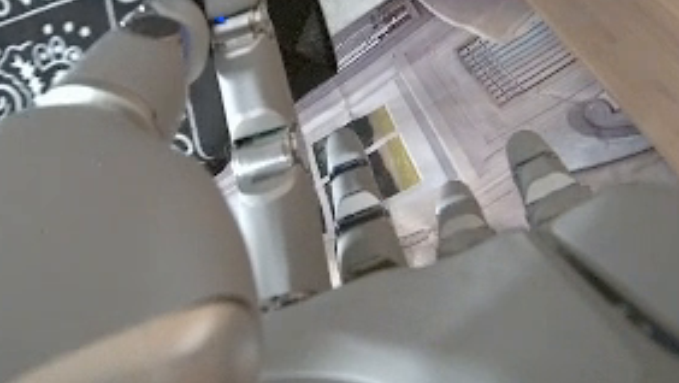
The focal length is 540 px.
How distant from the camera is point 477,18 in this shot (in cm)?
75.8

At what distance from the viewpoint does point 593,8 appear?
50.4cm

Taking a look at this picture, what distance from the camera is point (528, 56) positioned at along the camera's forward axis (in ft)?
2.261

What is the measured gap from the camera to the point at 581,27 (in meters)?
0.556

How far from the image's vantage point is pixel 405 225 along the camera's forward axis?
0.627 m
